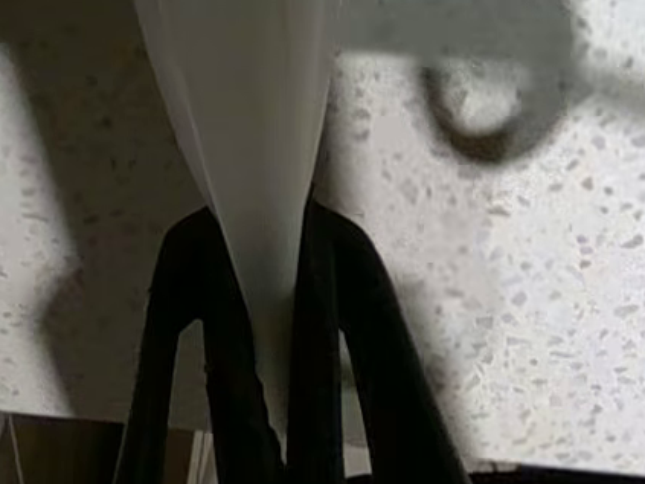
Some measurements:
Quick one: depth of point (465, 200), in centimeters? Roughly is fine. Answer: 21
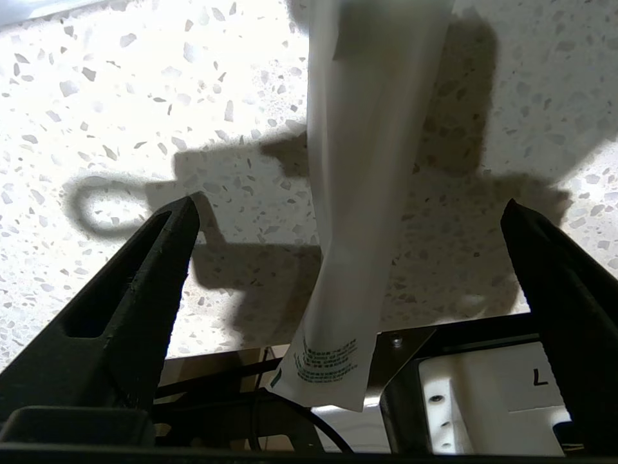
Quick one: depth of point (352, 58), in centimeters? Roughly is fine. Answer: 10
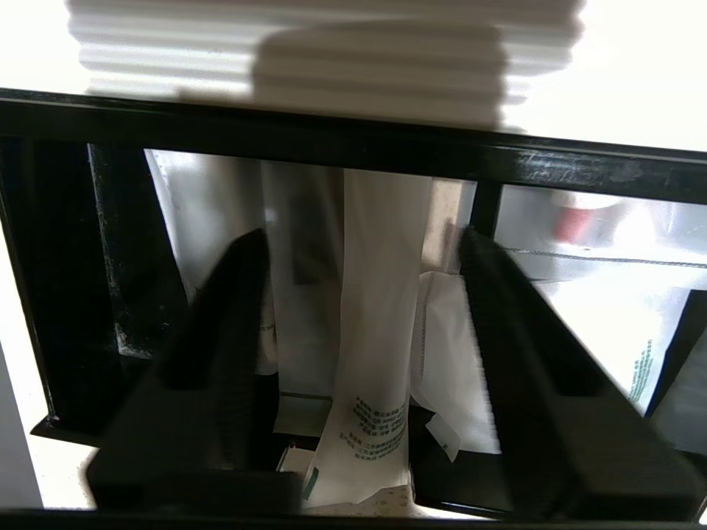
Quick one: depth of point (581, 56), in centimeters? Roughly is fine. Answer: 8
